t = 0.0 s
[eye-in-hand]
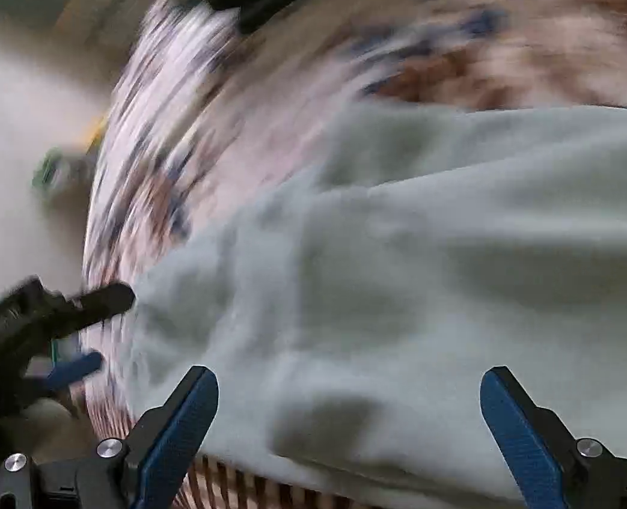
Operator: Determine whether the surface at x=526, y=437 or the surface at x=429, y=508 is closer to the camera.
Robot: the surface at x=526, y=437
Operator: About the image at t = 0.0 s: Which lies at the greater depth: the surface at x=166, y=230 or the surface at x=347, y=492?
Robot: The surface at x=166, y=230 is deeper.
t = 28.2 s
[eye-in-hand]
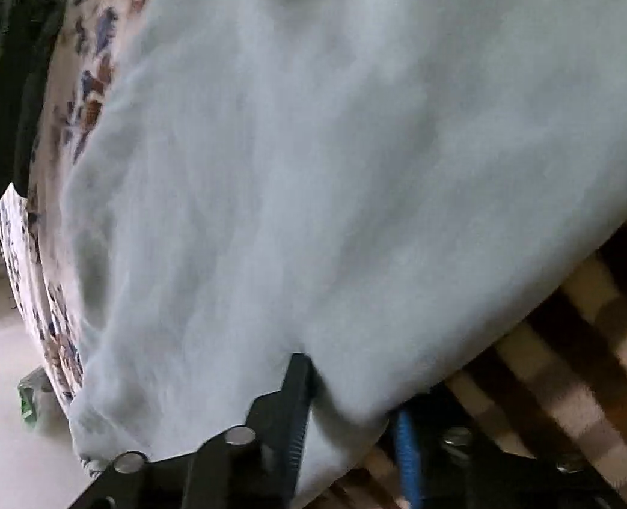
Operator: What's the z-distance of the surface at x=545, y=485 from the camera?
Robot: Close to 55 mm.
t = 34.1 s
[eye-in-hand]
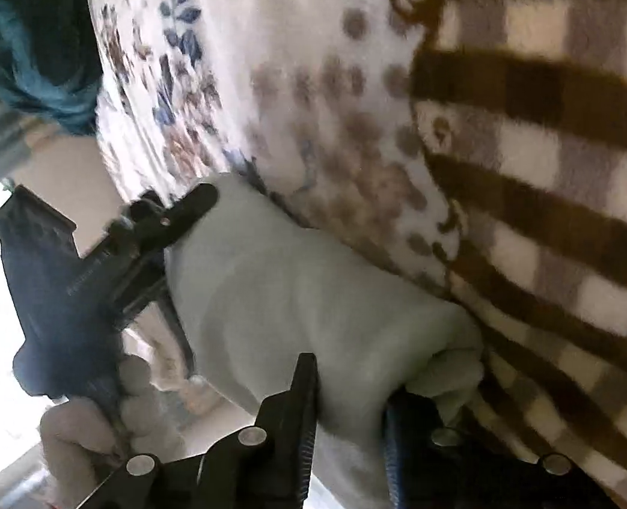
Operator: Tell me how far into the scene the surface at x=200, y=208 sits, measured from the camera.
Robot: I'd say 173 mm.
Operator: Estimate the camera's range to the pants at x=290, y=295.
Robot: I'd estimate 126 mm.
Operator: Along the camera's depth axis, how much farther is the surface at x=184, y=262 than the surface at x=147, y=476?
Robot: 99 mm farther.
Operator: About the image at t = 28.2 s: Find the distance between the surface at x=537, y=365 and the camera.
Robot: Depth: 89 mm.
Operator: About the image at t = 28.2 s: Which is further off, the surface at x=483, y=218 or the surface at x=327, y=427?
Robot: It's the surface at x=327, y=427.
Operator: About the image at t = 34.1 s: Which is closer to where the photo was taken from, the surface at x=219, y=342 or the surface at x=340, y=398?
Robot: I'd say the surface at x=340, y=398.
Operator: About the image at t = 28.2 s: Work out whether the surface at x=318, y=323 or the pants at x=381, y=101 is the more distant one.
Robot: The surface at x=318, y=323, I'd say.
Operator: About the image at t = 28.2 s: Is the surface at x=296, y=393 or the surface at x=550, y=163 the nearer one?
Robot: Should be the surface at x=550, y=163.
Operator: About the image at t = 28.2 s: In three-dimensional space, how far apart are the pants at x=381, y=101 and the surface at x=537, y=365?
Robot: Roughly 85 mm in a straight line.
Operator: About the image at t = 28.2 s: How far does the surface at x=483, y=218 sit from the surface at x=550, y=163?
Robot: ~21 mm
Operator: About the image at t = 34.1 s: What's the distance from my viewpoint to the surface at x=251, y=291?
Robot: Depth: 137 mm.
